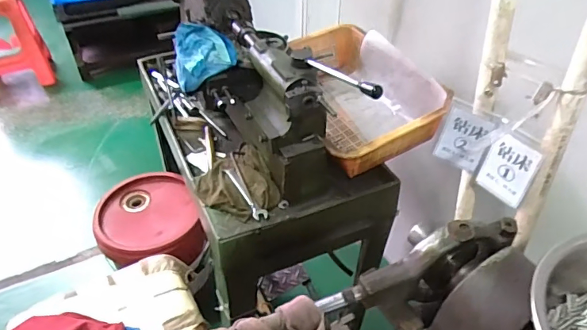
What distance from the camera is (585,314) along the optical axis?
354 mm

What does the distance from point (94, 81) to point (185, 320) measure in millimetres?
2210

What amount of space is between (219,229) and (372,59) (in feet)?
1.836

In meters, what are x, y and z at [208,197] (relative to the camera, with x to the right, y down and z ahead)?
(-0.155, 0.058, 0.814)

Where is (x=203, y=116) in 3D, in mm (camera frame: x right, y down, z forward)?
(-213, -115, 1058)

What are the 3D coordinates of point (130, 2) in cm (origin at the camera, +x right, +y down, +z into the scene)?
(-86.0, -85.6, 236.0)

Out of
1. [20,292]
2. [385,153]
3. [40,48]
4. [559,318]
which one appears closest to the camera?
[559,318]

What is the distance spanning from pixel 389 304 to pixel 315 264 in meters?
0.943

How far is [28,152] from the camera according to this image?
1.955 meters

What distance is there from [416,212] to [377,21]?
66.2 centimetres

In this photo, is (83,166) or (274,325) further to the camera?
(83,166)

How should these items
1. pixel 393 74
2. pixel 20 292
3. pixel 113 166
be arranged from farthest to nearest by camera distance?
pixel 113 166, pixel 20 292, pixel 393 74

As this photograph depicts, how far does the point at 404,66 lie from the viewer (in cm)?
95.6

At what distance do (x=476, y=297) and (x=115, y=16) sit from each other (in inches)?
96.24

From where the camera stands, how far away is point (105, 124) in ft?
6.772

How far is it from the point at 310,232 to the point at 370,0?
943mm

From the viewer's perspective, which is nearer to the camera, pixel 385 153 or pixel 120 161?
pixel 385 153

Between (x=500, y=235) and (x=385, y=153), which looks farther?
(x=385, y=153)

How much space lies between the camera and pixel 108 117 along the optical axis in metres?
2.108

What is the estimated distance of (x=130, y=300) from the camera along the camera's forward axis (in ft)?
2.299

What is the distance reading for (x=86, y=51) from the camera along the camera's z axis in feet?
7.885

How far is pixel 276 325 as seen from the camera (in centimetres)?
41.8

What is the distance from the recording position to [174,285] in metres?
0.722
